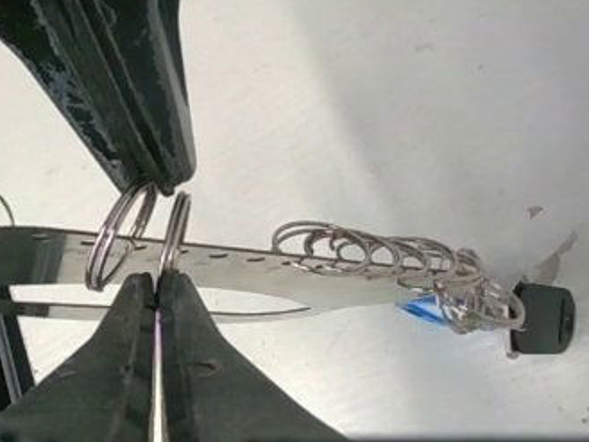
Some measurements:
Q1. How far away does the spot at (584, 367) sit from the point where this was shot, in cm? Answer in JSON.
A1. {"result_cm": 28.0}

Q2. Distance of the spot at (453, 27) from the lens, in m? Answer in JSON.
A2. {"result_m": 0.316}

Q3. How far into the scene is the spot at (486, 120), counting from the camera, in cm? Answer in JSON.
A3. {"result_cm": 30.5}

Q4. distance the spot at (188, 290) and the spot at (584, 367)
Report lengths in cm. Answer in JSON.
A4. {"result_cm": 19.1}

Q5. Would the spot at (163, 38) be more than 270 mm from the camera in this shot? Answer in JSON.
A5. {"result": false}

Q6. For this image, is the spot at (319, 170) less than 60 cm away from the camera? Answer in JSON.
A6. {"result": true}

